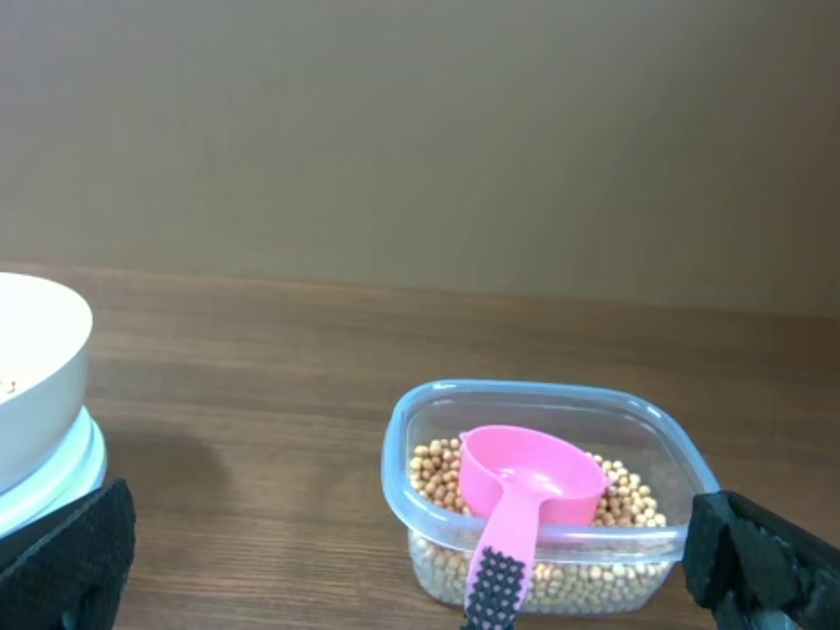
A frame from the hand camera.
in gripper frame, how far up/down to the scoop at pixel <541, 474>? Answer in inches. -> The TCP, moving up or down in gripper coordinates to center on the scoop at pixel <541, 474>, needs to go 5.8 in down.
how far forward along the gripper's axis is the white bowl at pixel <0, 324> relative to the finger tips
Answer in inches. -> The white bowl at pixel <0, 324> is 9.5 in ahead.
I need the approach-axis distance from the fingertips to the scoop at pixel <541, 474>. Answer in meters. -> Roughly 0.181 m.
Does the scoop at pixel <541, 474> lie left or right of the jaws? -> Right.
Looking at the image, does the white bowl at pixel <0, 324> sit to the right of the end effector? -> no
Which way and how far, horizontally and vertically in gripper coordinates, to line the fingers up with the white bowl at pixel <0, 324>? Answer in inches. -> Aligning the claw with the white bowl at pixel <0, 324> in the tool frame takes 10.1 in left and 3.4 in down.
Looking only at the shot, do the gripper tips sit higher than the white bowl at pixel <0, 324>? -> No.
